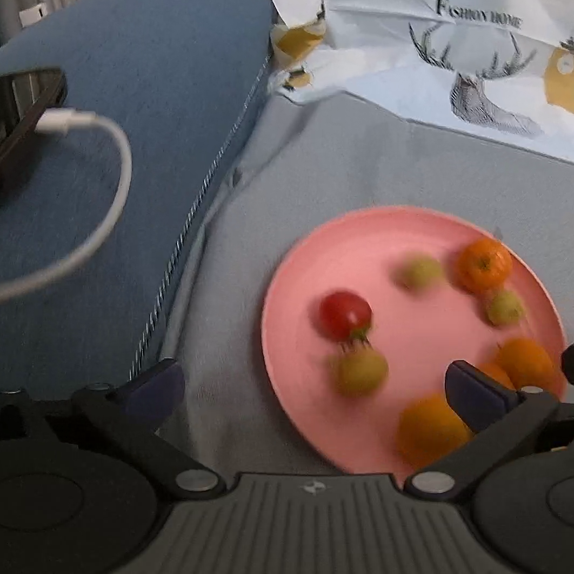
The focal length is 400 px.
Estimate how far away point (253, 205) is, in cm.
29.2
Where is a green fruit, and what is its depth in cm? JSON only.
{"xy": [506, 311], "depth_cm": 25.1}
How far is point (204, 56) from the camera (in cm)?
26.2
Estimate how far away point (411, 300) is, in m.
0.27
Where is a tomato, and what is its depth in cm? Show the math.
Pixel: (344, 313)
Opposite edges: (318, 316), (372, 316)
Size in pixels = 372 - 318 = 54 px
Real size: about 3.2 cm
Distance from the camera = focal length * real size / size in pixels = 400 * 3.2 / 54 = 23.7 cm
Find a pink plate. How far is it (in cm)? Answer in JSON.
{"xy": [356, 252], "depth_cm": 28.1}
